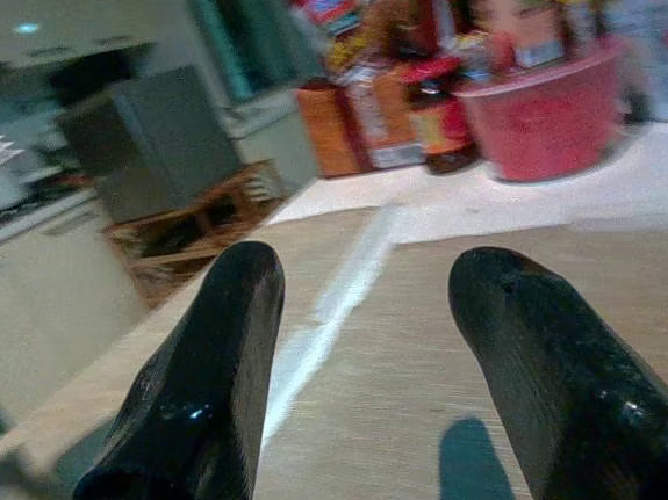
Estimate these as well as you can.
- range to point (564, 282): 7.9 cm.
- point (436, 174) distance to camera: 46.7 cm.
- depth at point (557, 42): 35.2 cm.
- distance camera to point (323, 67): 53.5 cm.
